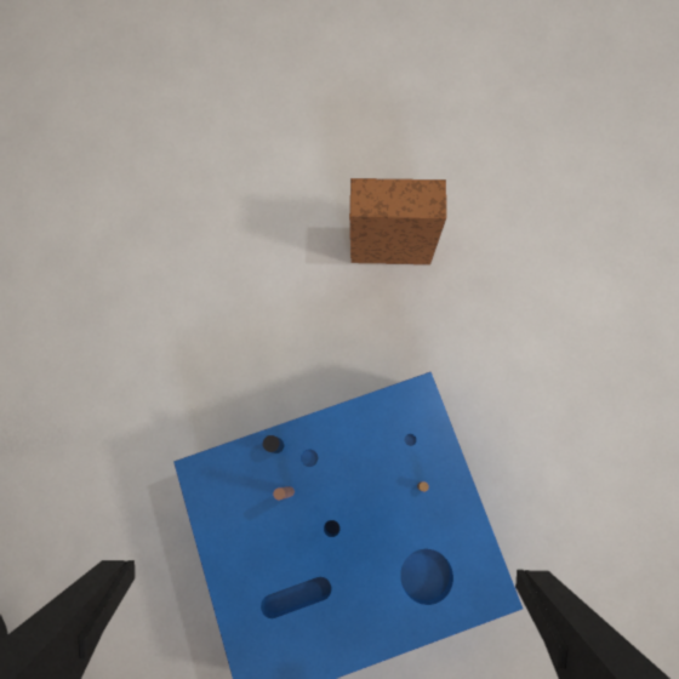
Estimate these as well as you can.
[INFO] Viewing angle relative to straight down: 13°
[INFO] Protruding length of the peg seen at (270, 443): 1 inch
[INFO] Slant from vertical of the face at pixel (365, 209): 89°
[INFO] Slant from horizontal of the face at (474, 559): 0°
